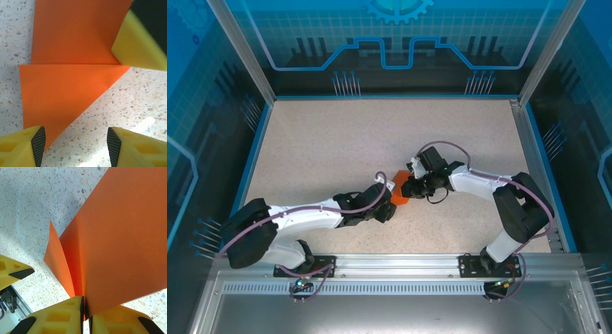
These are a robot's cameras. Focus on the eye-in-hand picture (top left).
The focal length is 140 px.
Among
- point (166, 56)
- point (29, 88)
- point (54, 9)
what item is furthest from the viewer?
point (54, 9)

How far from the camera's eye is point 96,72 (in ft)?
0.442

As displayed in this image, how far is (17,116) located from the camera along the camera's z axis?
135 mm

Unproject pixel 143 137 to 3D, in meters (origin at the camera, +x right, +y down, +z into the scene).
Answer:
(0.032, 0.029, 0.074)

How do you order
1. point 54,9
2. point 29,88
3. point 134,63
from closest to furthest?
point 134,63
point 29,88
point 54,9

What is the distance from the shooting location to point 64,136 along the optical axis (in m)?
0.138

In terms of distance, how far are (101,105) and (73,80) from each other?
43 mm

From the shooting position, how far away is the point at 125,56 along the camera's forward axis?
92 millimetres

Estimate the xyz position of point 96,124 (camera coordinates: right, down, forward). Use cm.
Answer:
(1.4, 4.3, 14.5)

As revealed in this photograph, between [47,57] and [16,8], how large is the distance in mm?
77

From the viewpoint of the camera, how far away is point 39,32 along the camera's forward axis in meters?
0.147

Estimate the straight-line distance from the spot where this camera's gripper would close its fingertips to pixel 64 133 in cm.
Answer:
5.1

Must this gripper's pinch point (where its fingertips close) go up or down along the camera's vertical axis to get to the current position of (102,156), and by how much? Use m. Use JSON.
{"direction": "down", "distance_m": 0.041}

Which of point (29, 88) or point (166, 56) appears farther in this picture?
point (29, 88)

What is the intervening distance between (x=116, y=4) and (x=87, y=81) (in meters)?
0.104

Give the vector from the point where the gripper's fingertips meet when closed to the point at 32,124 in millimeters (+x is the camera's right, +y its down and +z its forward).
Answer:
(-44, 6, 34)

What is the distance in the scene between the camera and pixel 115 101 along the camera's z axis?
152 millimetres

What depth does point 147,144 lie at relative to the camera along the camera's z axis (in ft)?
0.231

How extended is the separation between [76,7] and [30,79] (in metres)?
0.099

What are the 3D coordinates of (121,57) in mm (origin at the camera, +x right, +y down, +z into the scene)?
(27, -18, 98)

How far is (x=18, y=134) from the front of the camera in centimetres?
7.2

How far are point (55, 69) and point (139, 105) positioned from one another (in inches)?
3.99

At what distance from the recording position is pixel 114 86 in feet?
0.509

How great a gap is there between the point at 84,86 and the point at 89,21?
7.7 cm

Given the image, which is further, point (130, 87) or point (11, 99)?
point (130, 87)

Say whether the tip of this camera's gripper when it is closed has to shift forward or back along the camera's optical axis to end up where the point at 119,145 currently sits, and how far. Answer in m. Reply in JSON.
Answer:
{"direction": "back", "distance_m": 0.022}
